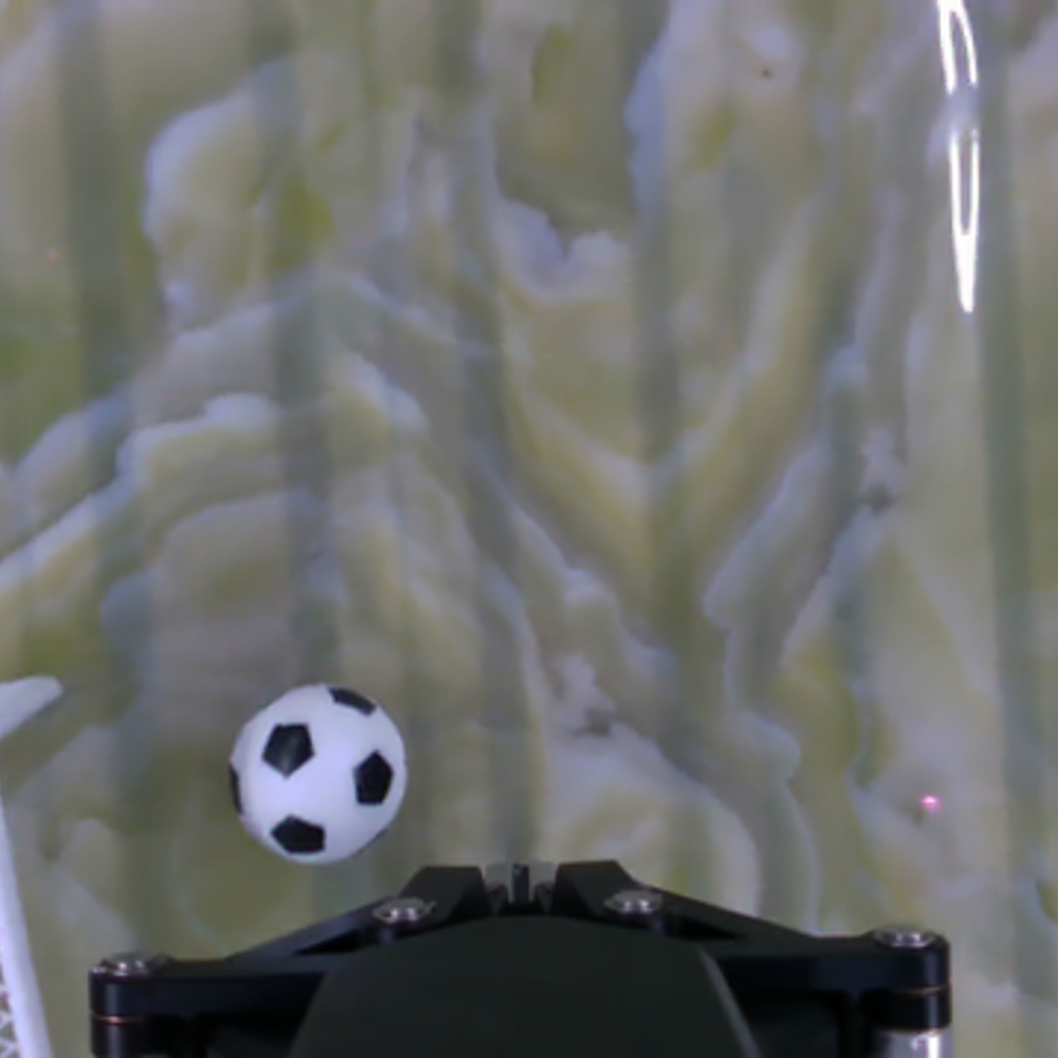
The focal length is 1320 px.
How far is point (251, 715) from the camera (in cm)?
28.8
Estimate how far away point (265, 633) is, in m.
0.288
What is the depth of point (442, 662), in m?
0.293
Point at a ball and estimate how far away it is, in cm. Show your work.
Position in the image: (318, 759)
Endpoints: (317, 686), (317, 862)
Size in the image = 862 - 686 = 176 px
True size ~ 3.4 cm
Depth = focal length * true size / size in the image = 1320 * 3.4 / 176 = 25.5 cm
